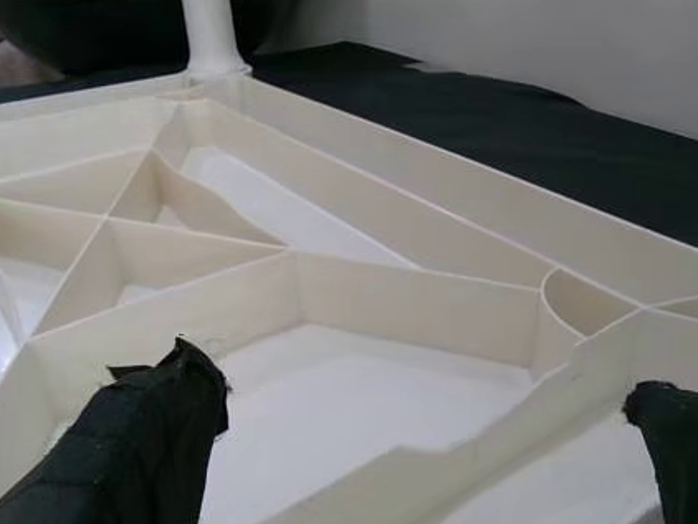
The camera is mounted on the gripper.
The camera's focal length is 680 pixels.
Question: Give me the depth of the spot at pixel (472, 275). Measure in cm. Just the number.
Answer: 26.2

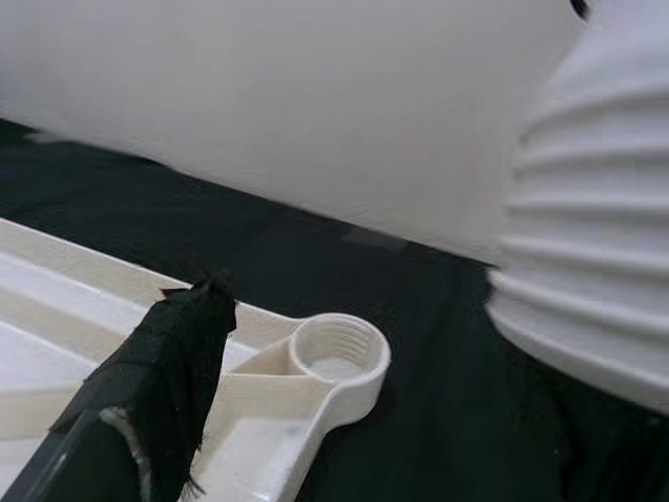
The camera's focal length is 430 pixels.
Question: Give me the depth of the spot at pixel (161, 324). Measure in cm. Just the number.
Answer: 7.5

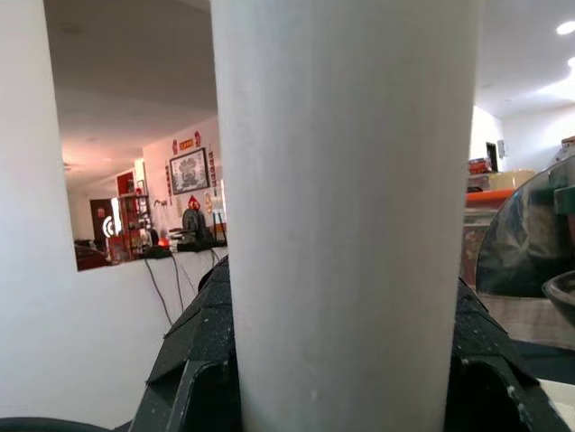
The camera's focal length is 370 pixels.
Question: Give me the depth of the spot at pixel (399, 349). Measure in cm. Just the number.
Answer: 5.4

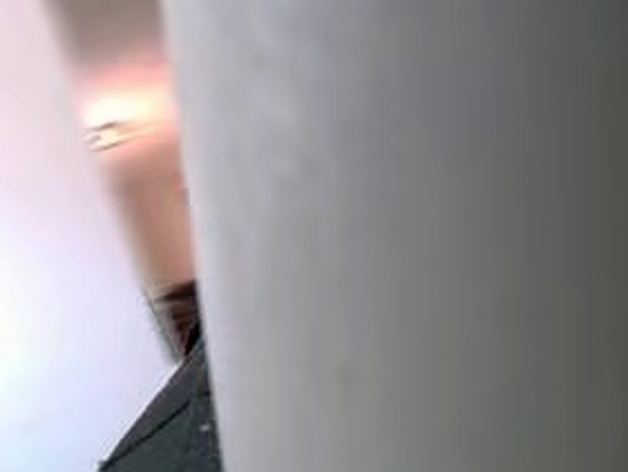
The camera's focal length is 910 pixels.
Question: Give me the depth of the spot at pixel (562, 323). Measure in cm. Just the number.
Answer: 4.4

